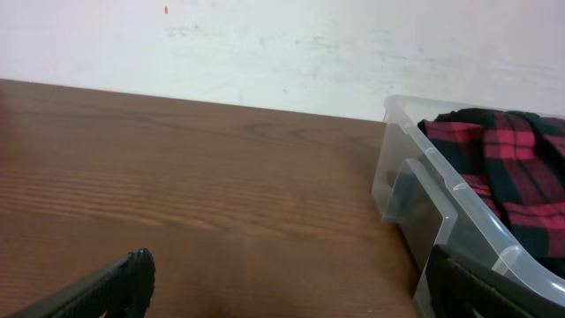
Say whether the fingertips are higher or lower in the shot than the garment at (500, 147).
Lower.

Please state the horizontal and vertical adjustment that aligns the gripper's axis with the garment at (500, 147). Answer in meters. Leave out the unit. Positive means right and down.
0.198, 0.031

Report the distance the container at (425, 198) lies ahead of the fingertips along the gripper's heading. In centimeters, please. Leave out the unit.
15.8

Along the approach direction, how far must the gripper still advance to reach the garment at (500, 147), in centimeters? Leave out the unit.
16.8

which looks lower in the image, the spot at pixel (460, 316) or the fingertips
The spot at pixel (460, 316).

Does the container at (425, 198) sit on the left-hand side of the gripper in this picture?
No.

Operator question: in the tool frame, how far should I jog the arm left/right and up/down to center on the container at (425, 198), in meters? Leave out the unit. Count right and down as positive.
0.134, 0.080

